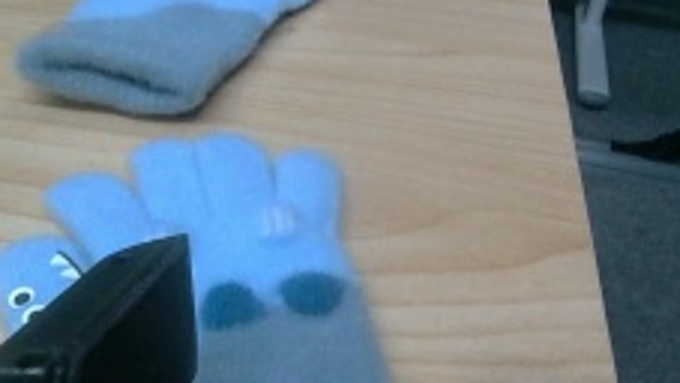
Question: Camera distance of the spot at pixel 73,300?
(A) 0.074m
(B) 0.050m
(C) 0.110m
Answer: (A)

Question: Camera distance of the spot at pixel 480,306?
(A) 0.757m
(B) 0.347m
(C) 0.159m
Answer: (C)

Question: Camera distance of the spot at pixel 603,213?
(A) 1.143m
(B) 0.125m
(C) 0.262m
(D) 0.547m
Answer: (A)

Question: Camera distance of the spot at pixel 94,195?
(A) 0.082m
(B) 0.173m
(C) 0.367m
(D) 0.776m
Answer: (B)

Question: Camera distance of the spot at pixel 642,327?
(A) 1.334m
(B) 0.943m
Answer: (B)

Question: Camera distance of the spot at pixel 88,49?
(A) 0.207m
(B) 0.104m
(C) 0.413m
Answer: (A)

Question: Give me the range from the camera to the spot at pixel 34,297.
(A) 0.144m
(B) 0.644m
(C) 0.304m
Answer: (A)

Question: how far is the spot at pixel 480,306 from the spot at pixel 88,49 in real life
(A) 0.141m
(B) 0.074m
Answer: (A)

